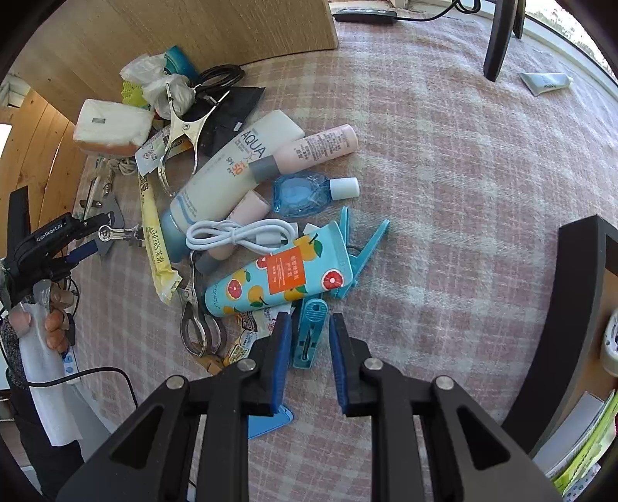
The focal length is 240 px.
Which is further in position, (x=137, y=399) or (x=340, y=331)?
(x=137, y=399)

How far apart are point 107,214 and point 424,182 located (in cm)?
37.5

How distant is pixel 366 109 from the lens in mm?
152

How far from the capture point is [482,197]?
0.410ft

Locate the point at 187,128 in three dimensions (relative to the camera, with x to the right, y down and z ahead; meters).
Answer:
(-0.103, -0.109, 0.160)

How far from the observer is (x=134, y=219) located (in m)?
0.22

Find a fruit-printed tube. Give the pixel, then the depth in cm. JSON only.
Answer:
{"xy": [278, 274], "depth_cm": 13.6}

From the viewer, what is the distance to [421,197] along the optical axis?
0.14 m

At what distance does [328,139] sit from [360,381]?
0.13 m

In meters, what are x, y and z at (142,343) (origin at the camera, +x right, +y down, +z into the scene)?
(-0.189, 0.097, 0.207)

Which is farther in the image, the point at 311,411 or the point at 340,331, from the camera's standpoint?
the point at 311,411

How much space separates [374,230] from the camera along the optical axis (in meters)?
0.15

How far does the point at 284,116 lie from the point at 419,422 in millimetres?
243

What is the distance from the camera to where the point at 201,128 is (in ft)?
0.55

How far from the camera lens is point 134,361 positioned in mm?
212

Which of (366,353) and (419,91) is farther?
(419,91)

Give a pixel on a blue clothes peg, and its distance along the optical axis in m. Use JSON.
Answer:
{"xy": [310, 328], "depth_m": 0.133}

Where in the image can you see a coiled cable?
[240,234]

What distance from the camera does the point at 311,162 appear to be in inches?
5.57

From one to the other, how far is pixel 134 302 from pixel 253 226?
0.19 metres
